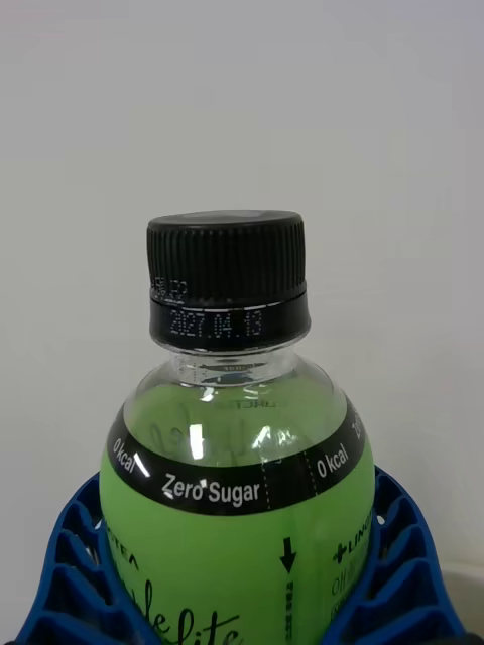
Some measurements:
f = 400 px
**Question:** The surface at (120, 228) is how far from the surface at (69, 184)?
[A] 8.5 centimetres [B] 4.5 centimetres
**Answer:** B

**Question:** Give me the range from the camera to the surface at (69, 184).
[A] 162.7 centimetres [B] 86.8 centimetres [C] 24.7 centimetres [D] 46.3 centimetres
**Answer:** C

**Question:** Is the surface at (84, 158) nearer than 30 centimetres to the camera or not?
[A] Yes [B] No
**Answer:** A

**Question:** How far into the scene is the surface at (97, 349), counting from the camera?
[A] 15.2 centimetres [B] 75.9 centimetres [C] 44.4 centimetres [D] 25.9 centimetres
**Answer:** D

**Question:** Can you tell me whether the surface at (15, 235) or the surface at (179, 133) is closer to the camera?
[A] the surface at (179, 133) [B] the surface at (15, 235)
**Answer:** A

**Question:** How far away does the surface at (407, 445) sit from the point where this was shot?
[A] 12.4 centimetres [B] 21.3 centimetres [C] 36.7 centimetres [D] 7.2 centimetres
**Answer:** B

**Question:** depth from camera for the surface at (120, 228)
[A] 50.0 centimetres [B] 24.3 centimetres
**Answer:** B

